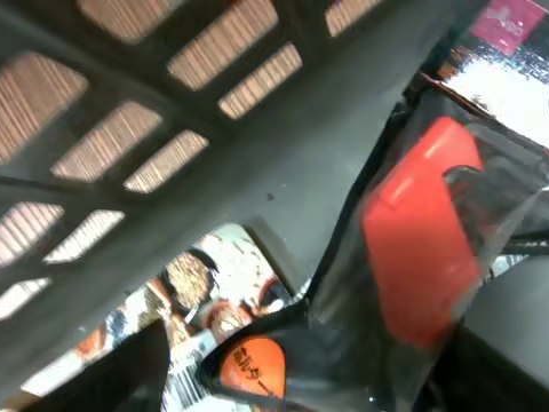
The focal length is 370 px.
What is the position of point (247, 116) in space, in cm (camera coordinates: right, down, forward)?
(-0.7, -2.6, 10.8)

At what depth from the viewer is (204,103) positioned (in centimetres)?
9.2

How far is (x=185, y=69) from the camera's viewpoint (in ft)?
0.260

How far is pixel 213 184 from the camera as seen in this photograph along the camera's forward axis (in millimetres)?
124

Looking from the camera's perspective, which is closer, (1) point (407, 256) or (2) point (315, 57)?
(1) point (407, 256)

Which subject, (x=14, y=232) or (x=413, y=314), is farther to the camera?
(x=14, y=232)

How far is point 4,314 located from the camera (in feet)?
0.413

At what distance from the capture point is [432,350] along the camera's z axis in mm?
72

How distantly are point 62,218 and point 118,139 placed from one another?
30 mm

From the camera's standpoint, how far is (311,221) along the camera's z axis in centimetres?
12.5

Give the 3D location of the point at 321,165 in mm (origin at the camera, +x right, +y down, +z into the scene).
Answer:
(16, -14, 124)

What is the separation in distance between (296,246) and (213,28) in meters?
0.074

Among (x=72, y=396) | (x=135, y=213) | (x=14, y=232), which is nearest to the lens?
(x=72, y=396)

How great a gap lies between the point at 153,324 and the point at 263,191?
56 mm

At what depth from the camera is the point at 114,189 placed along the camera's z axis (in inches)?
4.00

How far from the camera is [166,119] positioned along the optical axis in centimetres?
8.9

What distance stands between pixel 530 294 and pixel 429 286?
66mm
